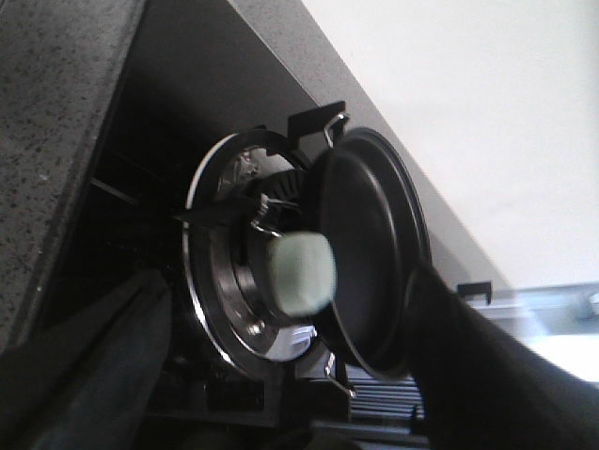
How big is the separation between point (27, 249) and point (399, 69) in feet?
1.406

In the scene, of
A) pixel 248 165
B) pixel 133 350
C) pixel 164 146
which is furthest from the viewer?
pixel 248 165

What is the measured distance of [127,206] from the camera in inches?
9.70

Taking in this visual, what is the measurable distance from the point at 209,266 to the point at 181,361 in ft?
0.178

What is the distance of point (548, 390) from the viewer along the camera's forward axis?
71 mm

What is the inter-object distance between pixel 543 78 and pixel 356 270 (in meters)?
0.353

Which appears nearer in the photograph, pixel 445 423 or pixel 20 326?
pixel 445 423

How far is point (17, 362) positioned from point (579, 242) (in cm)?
100.4

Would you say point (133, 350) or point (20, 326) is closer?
point (133, 350)

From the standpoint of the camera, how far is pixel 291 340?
0.327m

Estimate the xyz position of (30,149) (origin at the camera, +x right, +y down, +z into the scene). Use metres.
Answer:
(-0.121, -0.034, 0.208)

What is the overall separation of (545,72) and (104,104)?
0.459 meters

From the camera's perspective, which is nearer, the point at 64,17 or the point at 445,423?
the point at 445,423

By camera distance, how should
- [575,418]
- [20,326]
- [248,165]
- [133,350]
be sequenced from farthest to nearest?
[248,165], [20,326], [133,350], [575,418]

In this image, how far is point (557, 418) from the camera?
6.5 cm

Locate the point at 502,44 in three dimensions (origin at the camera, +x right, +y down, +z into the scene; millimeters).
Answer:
(208, -184, 467)

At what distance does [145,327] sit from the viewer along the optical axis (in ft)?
0.307

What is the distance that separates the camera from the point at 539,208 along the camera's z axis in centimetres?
78.4

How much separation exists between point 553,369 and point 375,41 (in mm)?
459

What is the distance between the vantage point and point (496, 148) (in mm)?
635

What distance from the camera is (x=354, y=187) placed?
1.077 feet

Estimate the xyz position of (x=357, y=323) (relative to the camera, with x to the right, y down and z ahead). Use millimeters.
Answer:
(38, 64, 307)

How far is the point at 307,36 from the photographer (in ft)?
1.511
